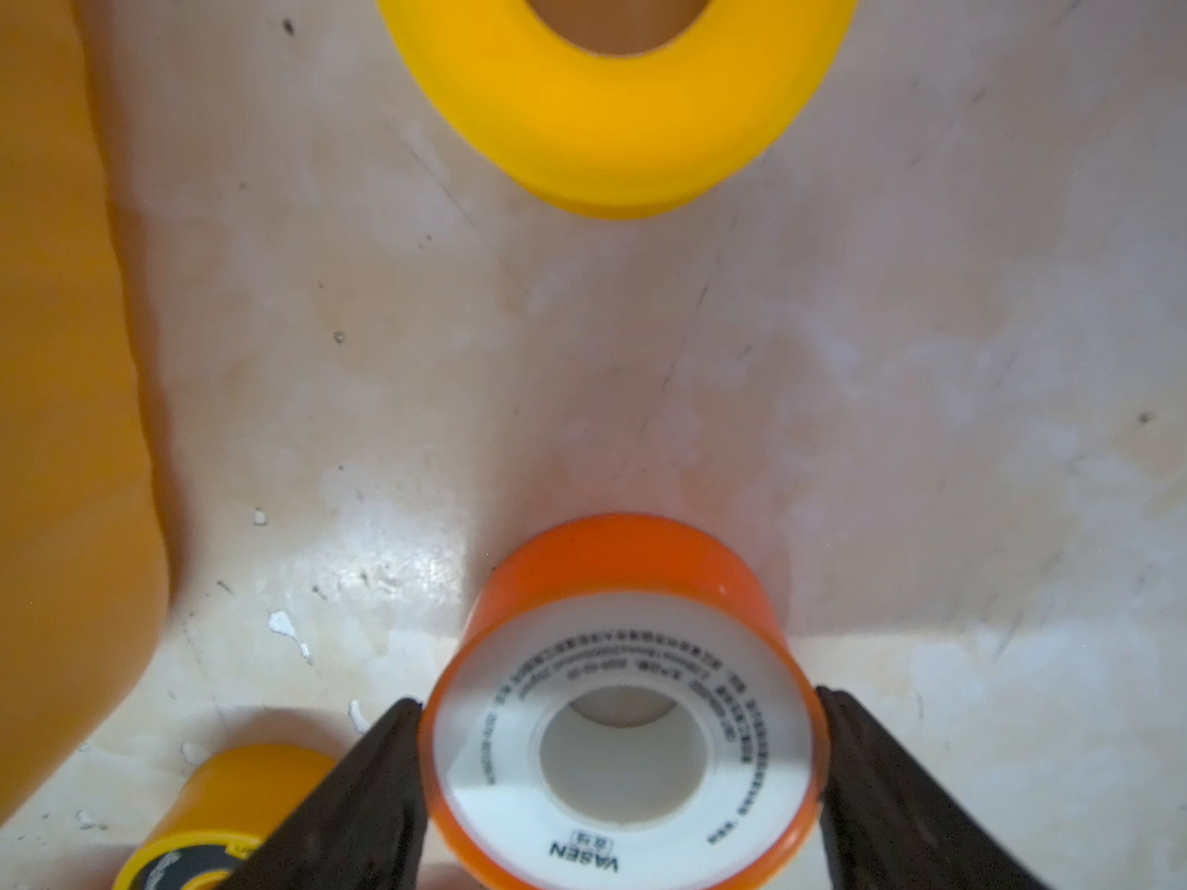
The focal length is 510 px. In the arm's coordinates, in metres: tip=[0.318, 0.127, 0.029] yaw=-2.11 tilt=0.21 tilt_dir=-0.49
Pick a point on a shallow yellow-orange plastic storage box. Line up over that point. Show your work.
Shallow yellow-orange plastic storage box: pixel (37, 534)
Spot straight below the gripper: (627, 656)
Gap right in the picture: about -0.088 m
Gap up in the picture: about 0.040 m
Picture right, in the arm's axes = (cos(yaw), sin(yaw)) = (cos(-2.11), sin(-2.11)) = (-0.513, -0.858)
Picture up, in the arm's axes = (-sin(yaw), cos(yaw)) = (0.858, -0.513)
Move = gap right * picture right + gap up * picture up = -0.088 * (-0.513, -0.858) + 0.040 * (0.858, -0.513) = (0.079, 0.055) m
New position = tip + move = (0.318, 0.127) + (0.079, 0.055) = (0.397, 0.182) m
Distance to move = sqrt(0.079^2 + 0.055^2) = 0.096 m
Lined up before the move (within 0.02 m)? 0.096 >= 0.02, so no
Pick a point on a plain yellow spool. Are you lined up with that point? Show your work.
Plain yellow spool: pixel (619, 136)
Spot straight below the gripper: (627, 656)
Gap right in the picture: about -0.002 m
Gap up in the picture: about 0.091 m
Picture right, in the arm's axes = (cos(yaw), sin(yaw)) = (cos(-2.11), sin(-2.11)) = (-0.513, -0.858)
Picture up, in the arm's axes = (-sin(yaw), cos(yaw)) = (0.858, -0.513)
Move = gap right * picture right + gap up * picture up = -0.002 * (-0.513, -0.858) + 0.091 * (0.858, -0.513) = (0.079, -0.045) m
New position = tip + move = (0.318, 0.127) + (0.079, -0.045) = (0.397, 0.082) m
Distance to move = sqrt(0.079^2 + (-0.045)^2) = 0.091 m
Lined up (within 0.02 m)? 0.091 >= 0.02, so no
